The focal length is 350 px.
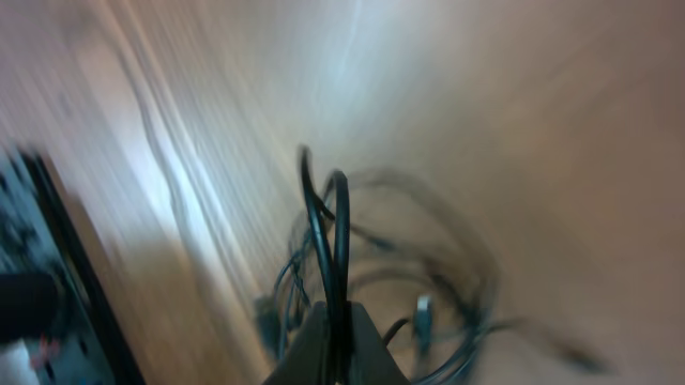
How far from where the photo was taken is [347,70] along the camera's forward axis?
0.883ft

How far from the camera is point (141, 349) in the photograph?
0.30 meters

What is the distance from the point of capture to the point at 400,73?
0.26 m

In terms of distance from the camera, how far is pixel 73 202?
1.061ft

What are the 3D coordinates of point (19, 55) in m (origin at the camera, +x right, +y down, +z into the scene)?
(-0.322, -0.138, 0.348)

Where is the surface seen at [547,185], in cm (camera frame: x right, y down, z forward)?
(14.1, -0.4, 23.4)

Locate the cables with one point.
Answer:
(334,215)

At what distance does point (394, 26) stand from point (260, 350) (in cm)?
27.2

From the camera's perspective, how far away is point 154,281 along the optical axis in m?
0.30

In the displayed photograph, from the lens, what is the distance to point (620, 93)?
22.8 centimetres

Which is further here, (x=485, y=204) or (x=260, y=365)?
(x=260, y=365)

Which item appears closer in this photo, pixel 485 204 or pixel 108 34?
pixel 485 204

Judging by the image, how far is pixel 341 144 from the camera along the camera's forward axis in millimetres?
267

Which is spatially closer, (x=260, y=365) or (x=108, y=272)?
(x=260, y=365)

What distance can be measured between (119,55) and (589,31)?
1.261ft

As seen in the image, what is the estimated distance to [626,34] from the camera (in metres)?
0.23

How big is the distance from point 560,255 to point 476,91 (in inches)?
4.94

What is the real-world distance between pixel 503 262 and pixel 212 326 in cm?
23.0
